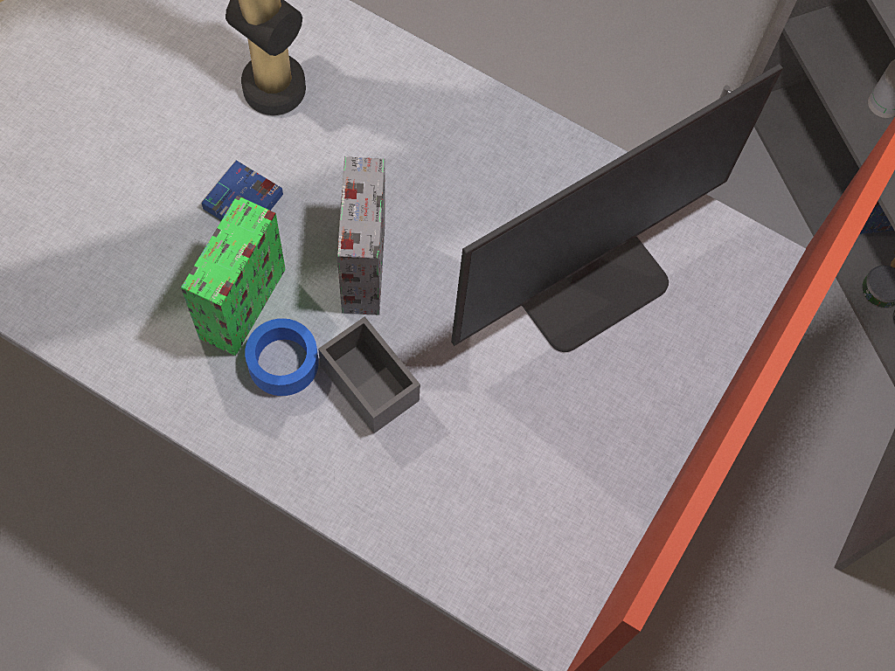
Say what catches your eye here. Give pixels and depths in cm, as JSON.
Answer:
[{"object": "bin", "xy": [369, 374], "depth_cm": 197.3}]

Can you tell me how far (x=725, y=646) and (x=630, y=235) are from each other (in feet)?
3.06

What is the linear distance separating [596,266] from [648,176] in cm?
27.1

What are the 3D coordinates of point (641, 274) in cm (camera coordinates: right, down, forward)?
(30.2, -9.5, 204.7)

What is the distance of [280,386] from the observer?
6.297 ft

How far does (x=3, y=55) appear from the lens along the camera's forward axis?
2.16 metres

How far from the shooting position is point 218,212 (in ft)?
6.70

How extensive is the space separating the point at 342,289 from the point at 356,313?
0.09 m

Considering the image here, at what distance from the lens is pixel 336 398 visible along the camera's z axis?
196.0 centimetres

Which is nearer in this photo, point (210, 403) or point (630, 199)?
point (630, 199)

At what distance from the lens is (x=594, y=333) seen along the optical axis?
200.6 cm

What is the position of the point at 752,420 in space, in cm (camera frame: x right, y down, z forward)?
(32.2, 9.0, 138.7)

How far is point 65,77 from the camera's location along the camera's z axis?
2.15m

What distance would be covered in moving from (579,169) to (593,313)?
256mm

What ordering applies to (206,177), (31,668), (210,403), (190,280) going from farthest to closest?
1. (31,668)
2. (206,177)
3. (210,403)
4. (190,280)

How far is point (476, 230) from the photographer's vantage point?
2075mm

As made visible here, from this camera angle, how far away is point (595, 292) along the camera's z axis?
203.2 cm

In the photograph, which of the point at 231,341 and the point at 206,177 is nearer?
the point at 231,341
